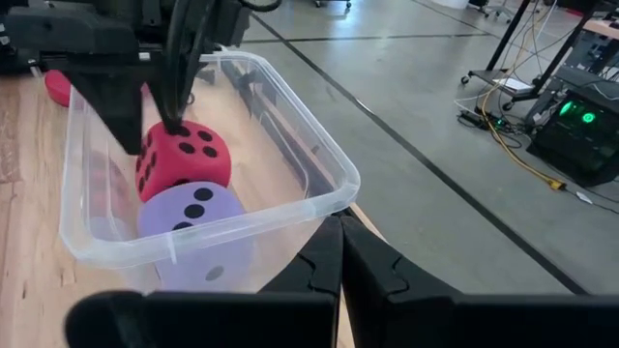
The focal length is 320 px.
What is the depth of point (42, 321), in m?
0.264
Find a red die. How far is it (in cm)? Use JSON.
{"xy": [186, 156], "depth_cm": 31.6}
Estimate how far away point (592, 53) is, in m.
2.324
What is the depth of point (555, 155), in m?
2.254
